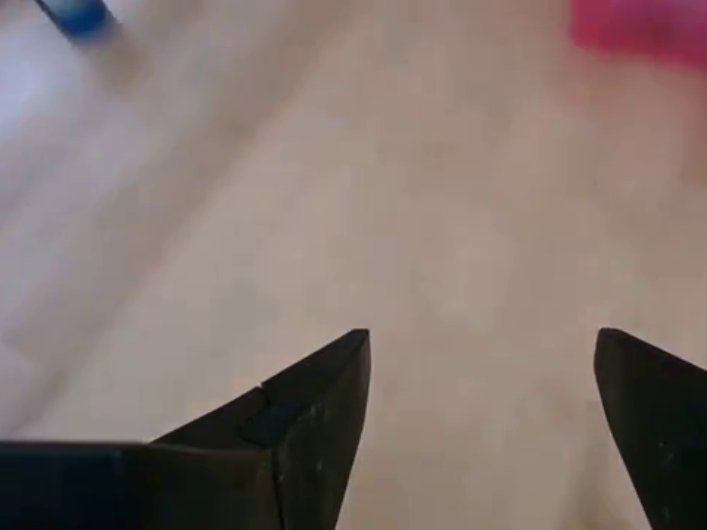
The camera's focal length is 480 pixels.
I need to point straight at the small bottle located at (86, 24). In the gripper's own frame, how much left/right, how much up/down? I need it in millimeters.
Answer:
Move 235 mm left and 102 mm up.
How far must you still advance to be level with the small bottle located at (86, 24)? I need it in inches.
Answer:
The small bottle located at (86, 24): 9.9 in.
